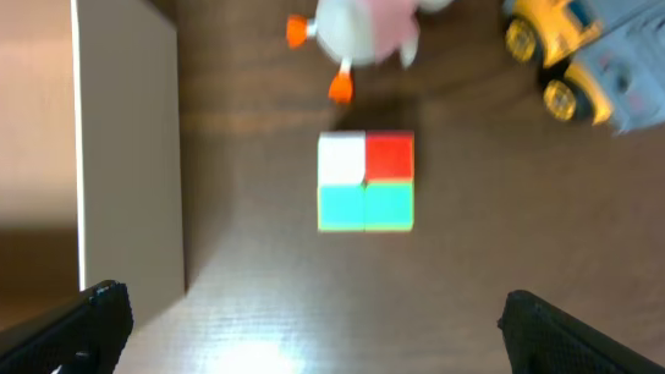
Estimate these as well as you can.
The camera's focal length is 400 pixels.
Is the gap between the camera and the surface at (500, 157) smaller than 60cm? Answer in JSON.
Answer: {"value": true}
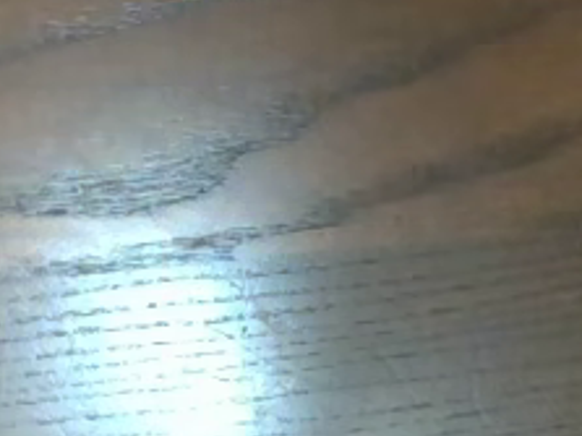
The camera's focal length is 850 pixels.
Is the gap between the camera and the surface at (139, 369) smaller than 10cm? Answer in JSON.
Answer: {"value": false}
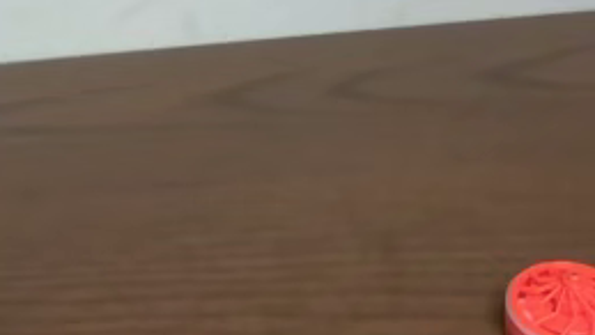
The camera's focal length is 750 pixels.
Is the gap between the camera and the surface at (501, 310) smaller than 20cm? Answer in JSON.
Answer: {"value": false}
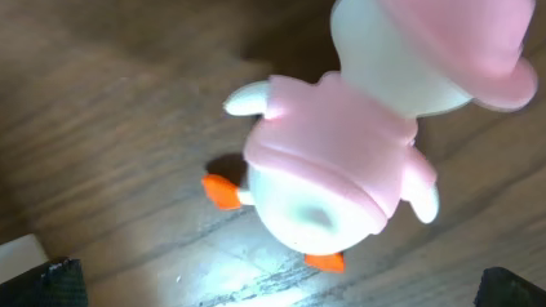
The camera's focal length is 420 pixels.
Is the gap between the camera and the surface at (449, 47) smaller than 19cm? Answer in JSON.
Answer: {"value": true}
